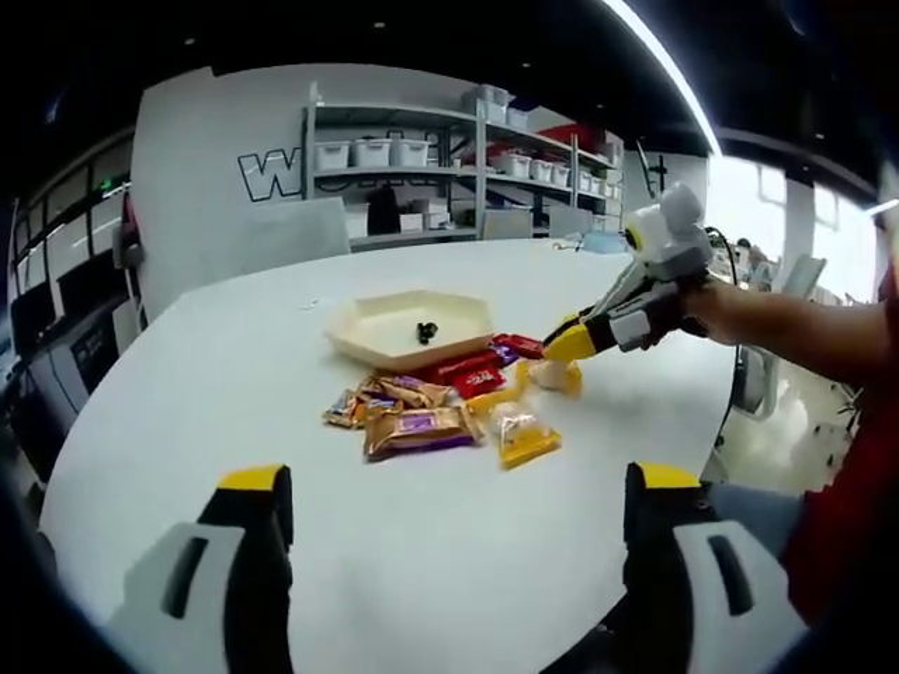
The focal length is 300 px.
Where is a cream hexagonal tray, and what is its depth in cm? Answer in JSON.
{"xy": [375, 330], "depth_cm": 39.7}
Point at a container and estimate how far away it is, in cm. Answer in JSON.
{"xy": [370, 150], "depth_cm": 187.5}
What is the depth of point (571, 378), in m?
0.270
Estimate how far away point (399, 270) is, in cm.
79.2
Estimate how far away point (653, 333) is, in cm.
20.6
